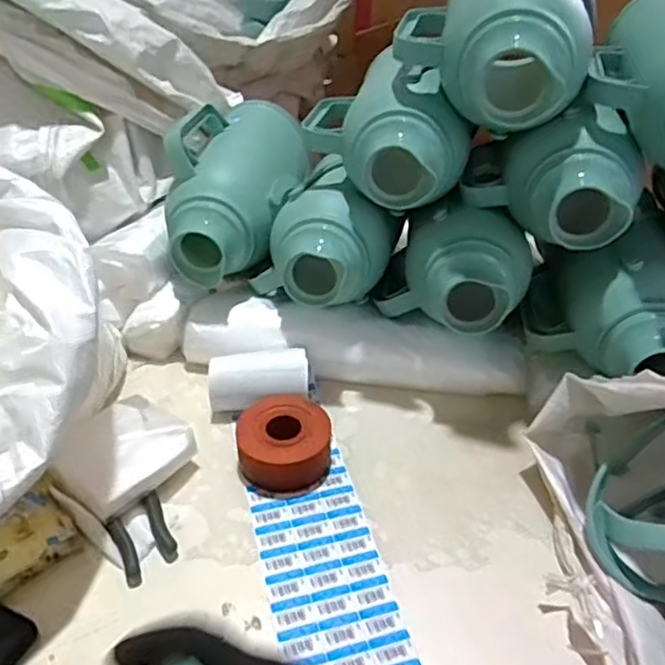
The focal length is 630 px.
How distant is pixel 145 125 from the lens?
89.3 cm

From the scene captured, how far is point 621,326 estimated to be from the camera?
2.167 ft

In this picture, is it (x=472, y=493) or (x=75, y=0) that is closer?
(x=472, y=493)

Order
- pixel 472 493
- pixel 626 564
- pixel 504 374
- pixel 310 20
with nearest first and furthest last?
pixel 626 564 < pixel 472 493 < pixel 504 374 < pixel 310 20

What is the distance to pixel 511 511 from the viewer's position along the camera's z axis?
0.644 metres

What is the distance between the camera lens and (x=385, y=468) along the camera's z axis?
679 mm

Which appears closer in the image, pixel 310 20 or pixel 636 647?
pixel 636 647

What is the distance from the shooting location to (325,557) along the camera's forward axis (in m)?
0.595

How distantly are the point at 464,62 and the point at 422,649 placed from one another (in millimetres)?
525

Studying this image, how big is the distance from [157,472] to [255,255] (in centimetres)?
29.4

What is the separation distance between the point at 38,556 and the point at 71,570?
0.033m

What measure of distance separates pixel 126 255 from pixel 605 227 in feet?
1.838

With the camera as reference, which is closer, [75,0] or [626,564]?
[626,564]

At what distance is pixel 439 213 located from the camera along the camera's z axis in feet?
2.400

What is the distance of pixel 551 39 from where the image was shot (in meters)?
0.564

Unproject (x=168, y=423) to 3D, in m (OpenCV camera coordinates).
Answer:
(-0.170, 0.094, 0.664)

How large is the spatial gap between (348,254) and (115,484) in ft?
1.105

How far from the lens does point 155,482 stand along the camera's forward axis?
0.631 meters

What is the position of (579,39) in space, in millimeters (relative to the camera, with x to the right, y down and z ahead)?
(233, -276, 585)

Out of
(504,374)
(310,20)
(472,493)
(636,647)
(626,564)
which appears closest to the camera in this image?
(636,647)

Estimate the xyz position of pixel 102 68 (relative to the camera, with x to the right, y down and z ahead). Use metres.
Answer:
(-0.305, -0.350, 0.843)

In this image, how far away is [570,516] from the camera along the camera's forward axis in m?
0.603

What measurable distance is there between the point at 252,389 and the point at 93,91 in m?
0.462
